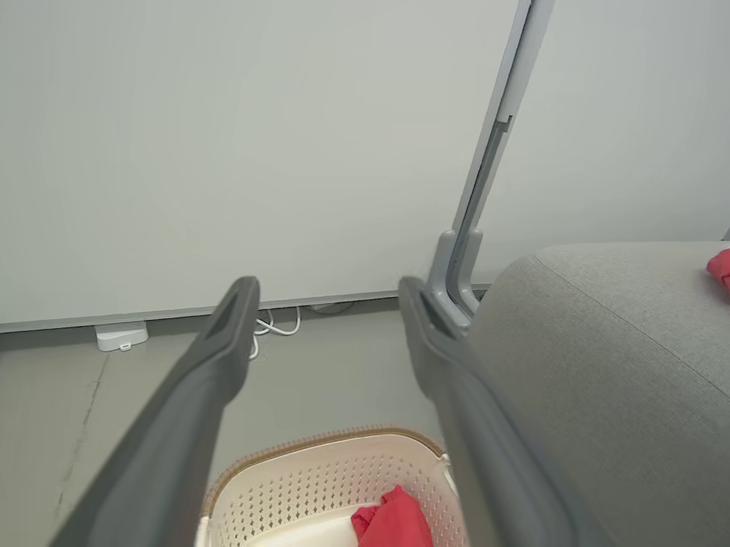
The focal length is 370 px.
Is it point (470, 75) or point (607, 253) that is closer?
point (607, 253)

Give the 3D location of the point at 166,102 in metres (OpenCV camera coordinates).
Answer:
(-0.300, -0.260, 0.535)

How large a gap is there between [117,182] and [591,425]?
0.755 m

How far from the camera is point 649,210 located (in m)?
1.094

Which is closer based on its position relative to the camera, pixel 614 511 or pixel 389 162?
pixel 614 511

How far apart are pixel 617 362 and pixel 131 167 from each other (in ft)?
2.387

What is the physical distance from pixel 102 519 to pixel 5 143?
0.684 metres

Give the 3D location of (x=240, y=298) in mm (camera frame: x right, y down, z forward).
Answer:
(-32, 6, 96)

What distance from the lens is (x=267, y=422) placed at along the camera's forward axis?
638 millimetres

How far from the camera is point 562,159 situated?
34.79 inches

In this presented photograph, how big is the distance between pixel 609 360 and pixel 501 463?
1.587 ft

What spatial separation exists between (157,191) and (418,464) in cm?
57.7

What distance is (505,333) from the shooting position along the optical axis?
23.72 inches

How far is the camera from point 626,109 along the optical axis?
864 millimetres

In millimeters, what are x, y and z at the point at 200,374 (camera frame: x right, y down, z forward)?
(-33, 20, 73)

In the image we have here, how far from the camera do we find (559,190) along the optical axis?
3.067 feet

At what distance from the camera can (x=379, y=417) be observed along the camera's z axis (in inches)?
27.26

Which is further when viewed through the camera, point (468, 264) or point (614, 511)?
point (468, 264)

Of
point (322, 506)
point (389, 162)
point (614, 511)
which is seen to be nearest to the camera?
point (614, 511)

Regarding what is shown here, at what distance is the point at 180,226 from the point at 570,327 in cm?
63.2

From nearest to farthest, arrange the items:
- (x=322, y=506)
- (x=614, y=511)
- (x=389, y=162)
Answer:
1. (x=614, y=511)
2. (x=322, y=506)
3. (x=389, y=162)

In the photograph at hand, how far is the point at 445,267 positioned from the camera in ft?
3.055

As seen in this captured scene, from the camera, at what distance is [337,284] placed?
0.845m
